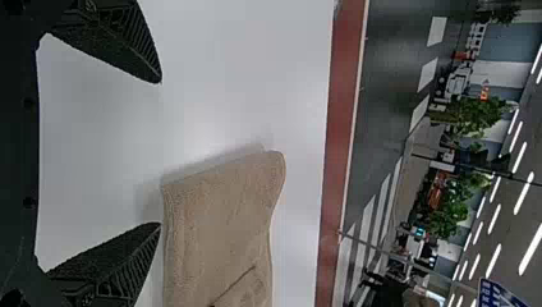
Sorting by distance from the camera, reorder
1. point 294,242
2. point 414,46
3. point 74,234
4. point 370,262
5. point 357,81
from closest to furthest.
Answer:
1. point 74,234
2. point 294,242
3. point 357,81
4. point 414,46
5. point 370,262

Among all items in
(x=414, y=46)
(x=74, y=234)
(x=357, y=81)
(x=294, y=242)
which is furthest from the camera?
(x=414, y=46)

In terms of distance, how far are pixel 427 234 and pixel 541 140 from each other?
12.723 feet

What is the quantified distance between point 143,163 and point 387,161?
5454mm

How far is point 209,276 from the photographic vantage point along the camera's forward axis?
0.343 meters

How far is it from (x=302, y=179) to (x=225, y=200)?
23.7 cm

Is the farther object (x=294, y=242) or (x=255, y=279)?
(x=294, y=242)

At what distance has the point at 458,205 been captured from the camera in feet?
33.313

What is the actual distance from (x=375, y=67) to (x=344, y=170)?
1.317 m

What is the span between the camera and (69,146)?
218mm

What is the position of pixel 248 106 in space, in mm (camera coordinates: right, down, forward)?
(-30, -60, 369)

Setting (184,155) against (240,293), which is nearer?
(184,155)

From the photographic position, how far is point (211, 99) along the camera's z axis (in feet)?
1.043

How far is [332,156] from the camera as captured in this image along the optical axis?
9.771 ft

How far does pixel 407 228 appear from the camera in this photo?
7549 mm

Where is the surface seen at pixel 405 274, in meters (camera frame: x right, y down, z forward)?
(3.872, 3.510, 7.897)

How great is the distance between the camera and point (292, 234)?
0.563 m

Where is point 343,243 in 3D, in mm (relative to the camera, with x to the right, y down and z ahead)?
(1074, 1362, 4117)

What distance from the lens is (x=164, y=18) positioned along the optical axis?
25.1 cm

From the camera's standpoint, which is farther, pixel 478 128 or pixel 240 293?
pixel 478 128

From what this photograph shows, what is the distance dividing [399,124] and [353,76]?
2874 mm

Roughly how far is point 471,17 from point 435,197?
23.497 feet

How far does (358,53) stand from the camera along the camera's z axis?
2827 mm
